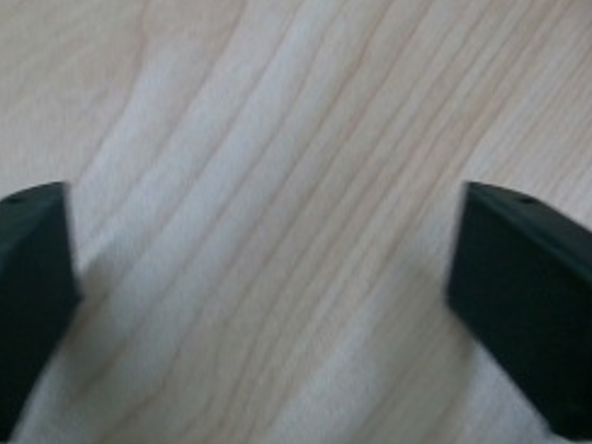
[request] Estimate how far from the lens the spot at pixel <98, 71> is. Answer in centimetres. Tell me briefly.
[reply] Estimated at 11.8 cm.
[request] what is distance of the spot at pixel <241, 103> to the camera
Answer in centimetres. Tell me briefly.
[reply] About 11.9 cm.
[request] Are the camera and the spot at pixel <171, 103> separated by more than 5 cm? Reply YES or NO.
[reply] YES.
